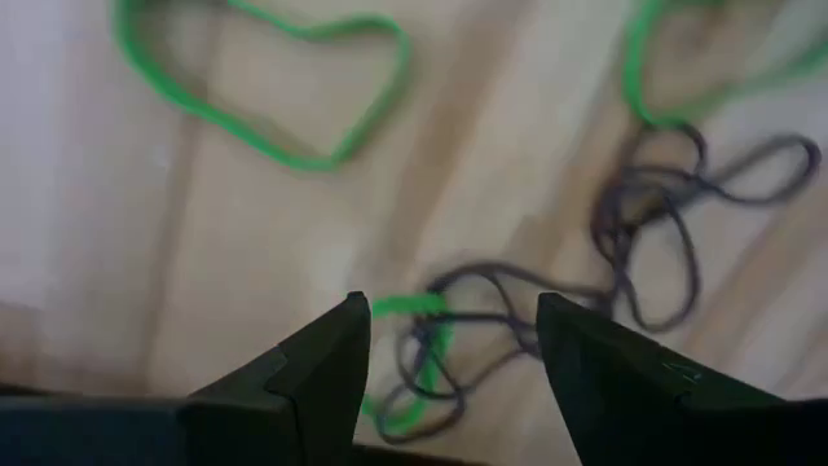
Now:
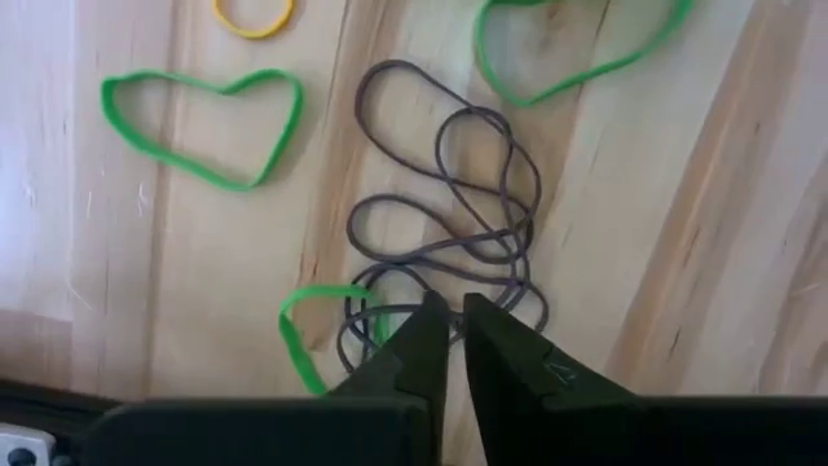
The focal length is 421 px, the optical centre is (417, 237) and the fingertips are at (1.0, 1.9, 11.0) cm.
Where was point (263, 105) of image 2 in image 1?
[357, 60]
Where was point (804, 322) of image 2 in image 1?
out of view
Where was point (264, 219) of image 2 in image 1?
[328, 205]
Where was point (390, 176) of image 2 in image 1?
[494, 170]
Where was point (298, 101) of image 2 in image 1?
[405, 63]
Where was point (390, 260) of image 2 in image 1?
[469, 264]
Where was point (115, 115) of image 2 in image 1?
[132, 42]
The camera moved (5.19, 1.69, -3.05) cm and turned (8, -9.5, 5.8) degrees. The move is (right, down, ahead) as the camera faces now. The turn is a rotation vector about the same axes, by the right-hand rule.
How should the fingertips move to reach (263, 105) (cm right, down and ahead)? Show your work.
Same point in image 1: (357, 60)
Lens distortion: small
Corrected for the turn = (357, 60) rotated by (-8, 9.5, -5.8) degrees = (415, 130)
Parallax in x = 415 − 263 = 152 px
Pixels from centre = 415 − 417 = -2 px
Depth = (focal length × move right − pixels from centre × move ahead) / parallax = (421 × 5.19 − (-2) × (-3.05)) / 152 = (2184.99 − 6.1) / 152 = 2178.89 / 152 = 14.3 cm
Right of the camera = (x − centre x) × depth / focal length = (263 − 417) × 14.3 / 421 = -5.2 cm
Down from the camera = (y − centre y) × depth / focal length = (105 − 237) × 14.3 / 421 = -4.5 cm
Offset = (right, down, depth) − fingertips = (-5.2, -4.5, 14.3) − (1.0, 1.9, 11.0) = (-6.2, -6.4, 3.3) cm
Between the fingers? no
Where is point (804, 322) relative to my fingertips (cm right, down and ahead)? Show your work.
Same point in image 1: out of view, so can't triangulate
Depth by eye ≈ 17.0 cm
Right of the camera ≈ 15.8 cm
Down from the camera ≈ 3.5 cm
Offset = (right, down, depth) − fingertips = (15.8, 3.5, 17.0) − (1.0, 1.9, 11.0) = (14.8, 1.6, 6.0) cm
Between the fingers? no
